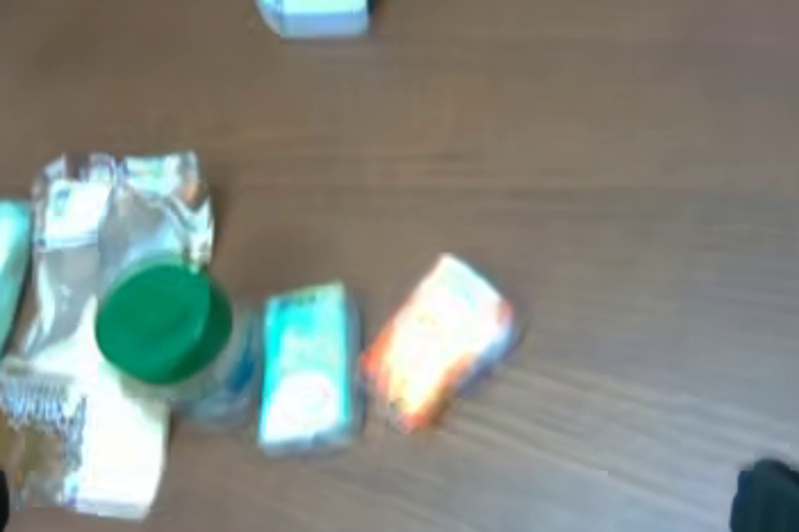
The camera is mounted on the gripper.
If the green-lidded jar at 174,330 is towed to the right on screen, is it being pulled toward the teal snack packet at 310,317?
yes

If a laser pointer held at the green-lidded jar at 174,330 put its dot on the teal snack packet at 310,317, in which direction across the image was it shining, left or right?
right

